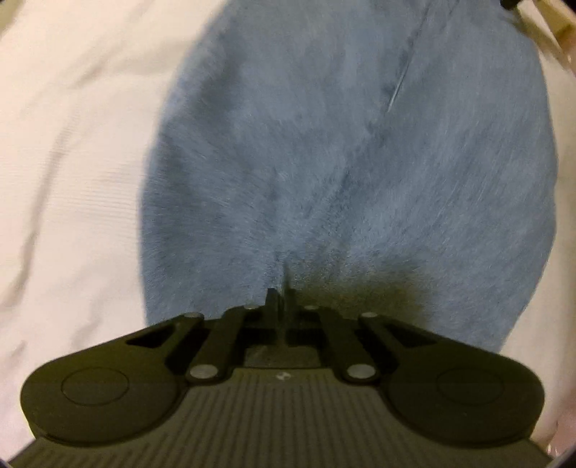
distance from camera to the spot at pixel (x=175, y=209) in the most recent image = 0.17 m
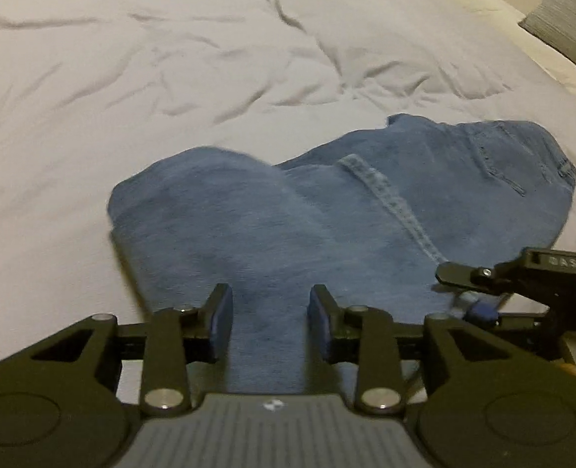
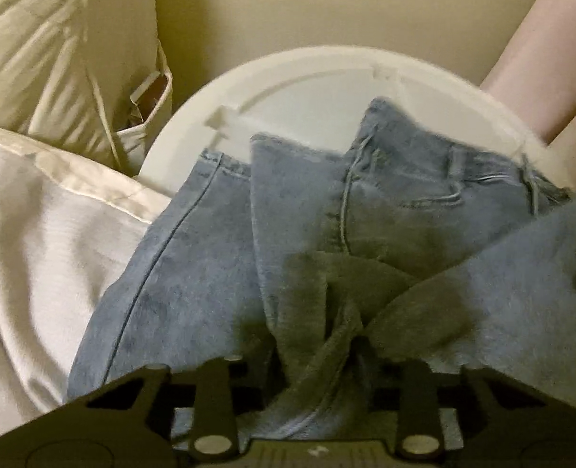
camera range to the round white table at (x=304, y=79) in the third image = 0.39 m
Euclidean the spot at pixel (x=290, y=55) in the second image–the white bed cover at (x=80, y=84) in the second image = 0.34 m
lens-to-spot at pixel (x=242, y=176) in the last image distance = 0.25 m
